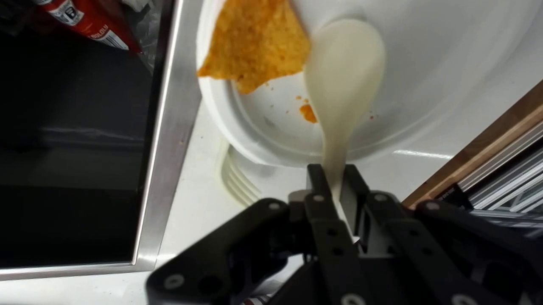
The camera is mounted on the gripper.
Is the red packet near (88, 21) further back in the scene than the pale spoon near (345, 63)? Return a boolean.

true

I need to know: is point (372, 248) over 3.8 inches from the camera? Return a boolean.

true

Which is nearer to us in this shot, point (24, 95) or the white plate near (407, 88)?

white plate near (407, 88)

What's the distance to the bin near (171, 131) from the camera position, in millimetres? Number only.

159

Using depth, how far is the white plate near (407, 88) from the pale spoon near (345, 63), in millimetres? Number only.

50

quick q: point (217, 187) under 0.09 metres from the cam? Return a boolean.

false

